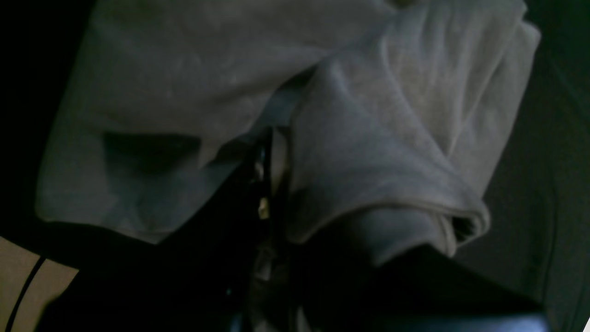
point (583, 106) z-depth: 21 centimetres.
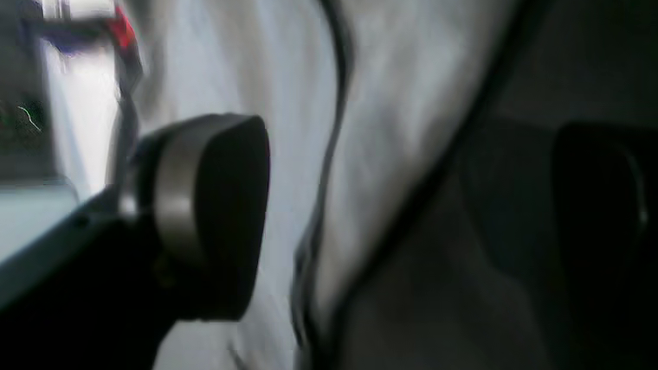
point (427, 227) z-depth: 15 centimetres.
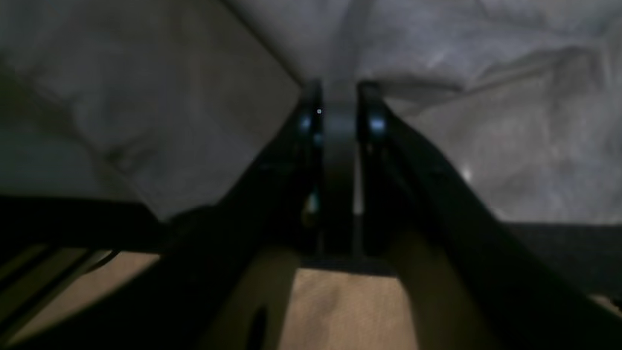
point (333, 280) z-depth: 103 centimetres.
